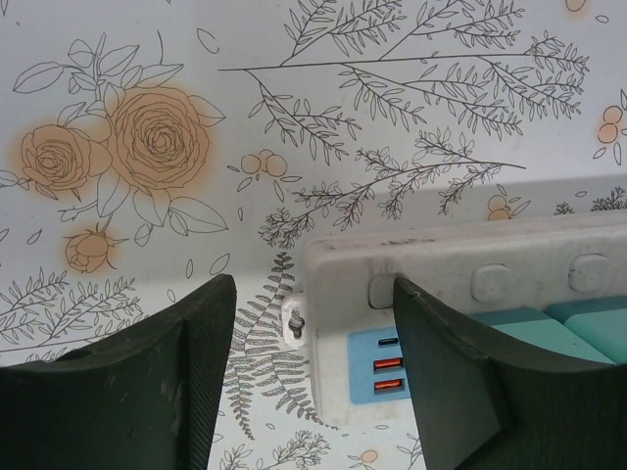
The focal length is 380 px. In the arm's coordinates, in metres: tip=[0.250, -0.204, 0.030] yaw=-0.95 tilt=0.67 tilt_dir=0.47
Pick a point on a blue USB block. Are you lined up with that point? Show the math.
Blue USB block: pixel (370, 347)
Where the gripper would land if lowered vertically: (312, 284)
Error right in the picture: about 0.023 m
Error up in the picture: about -0.026 m
Picture right, in the arm's axes = (cos(yaw), sin(yaw)) = (cos(-0.95), sin(-0.95)) = (0.582, -0.813)
Picture up, in the arm's axes = (-sin(yaw), cos(yaw)) = (0.813, 0.582)
Move = error right * picture right + error up * picture up = 0.023 * (0.582, -0.813) + (-0.026) * (0.813, 0.582) = (-0.008, -0.034) m
Goal = tip + move = (0.250, -0.204) + (-0.008, -0.034) = (0.242, -0.238) m
Distance to move = sqrt((-0.008)^2 + (-0.034)^2) = 0.035 m
Lined up (within 0.02 m)? 0.035 >= 0.02, so no
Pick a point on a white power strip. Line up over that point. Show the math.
White power strip: pixel (486, 266)
Where the gripper would land if lowered vertically: (312, 284)
Error right in the picture: about 0.068 m
Error up in the picture: about 0.007 m
Picture right, in the arm's axes = (cos(yaw), sin(yaw)) = (cos(-0.95), sin(-0.95)) = (0.582, -0.813)
Picture up, in the arm's axes = (-sin(yaw), cos(yaw)) = (0.813, 0.582)
Move = error right * picture right + error up * picture up = 0.068 * (0.582, -0.813) + 0.007 * (0.813, 0.582) = (0.045, -0.051) m
Goal = tip + move = (0.250, -0.204) + (0.045, -0.051) = (0.295, -0.255) m
Distance to move = sqrt(0.045^2 + (-0.051)^2) = 0.068 m
Lined up before moving (within 0.02 m)? 0.068 >= 0.02, so no
